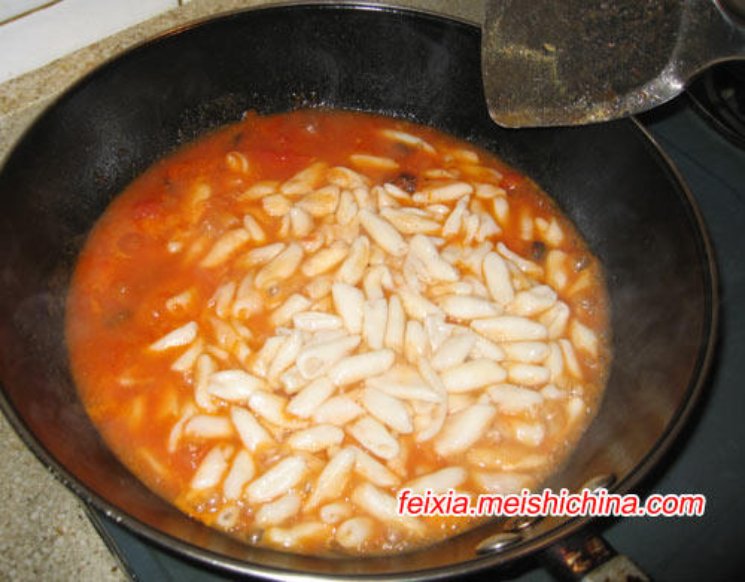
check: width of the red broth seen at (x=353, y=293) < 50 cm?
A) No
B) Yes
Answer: B)
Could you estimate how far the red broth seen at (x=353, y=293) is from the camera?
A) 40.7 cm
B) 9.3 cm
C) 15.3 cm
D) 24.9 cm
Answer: A)
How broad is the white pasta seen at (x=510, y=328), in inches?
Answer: 0.4 in
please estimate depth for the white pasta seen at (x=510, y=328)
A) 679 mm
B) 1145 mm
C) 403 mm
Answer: C)
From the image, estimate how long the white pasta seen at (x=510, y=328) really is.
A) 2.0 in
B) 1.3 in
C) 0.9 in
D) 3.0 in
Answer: B)
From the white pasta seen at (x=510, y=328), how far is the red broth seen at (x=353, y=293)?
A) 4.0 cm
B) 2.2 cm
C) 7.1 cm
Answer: C)
